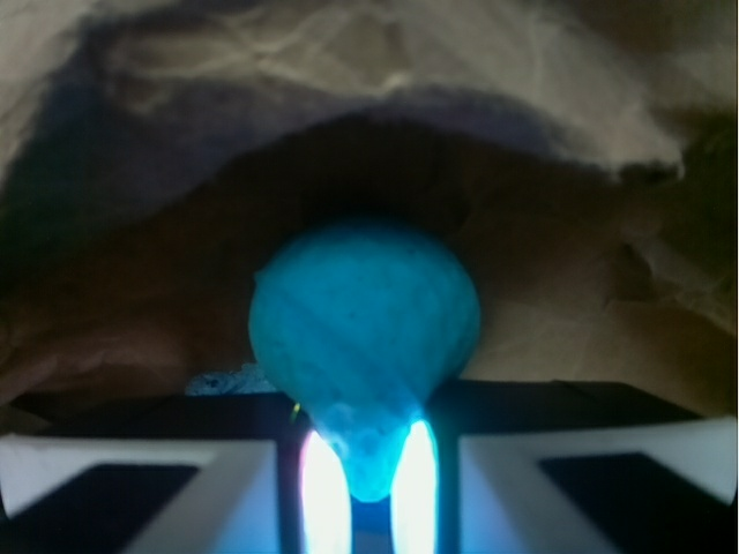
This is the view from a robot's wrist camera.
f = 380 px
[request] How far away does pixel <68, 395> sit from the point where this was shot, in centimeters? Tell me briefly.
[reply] Pixel <68, 395> sits about 9.8cm away.
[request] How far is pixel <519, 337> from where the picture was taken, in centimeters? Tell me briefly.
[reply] The camera is 8.7cm from pixel <519, 337>.
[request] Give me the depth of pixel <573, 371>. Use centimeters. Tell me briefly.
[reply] 8.9cm.
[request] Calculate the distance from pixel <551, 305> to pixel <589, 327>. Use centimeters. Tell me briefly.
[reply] It comes to 1.1cm.
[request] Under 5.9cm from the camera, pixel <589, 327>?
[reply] no
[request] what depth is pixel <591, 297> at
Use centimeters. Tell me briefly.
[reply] Somewhere near 8.1cm.
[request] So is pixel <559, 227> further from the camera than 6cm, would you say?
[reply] yes
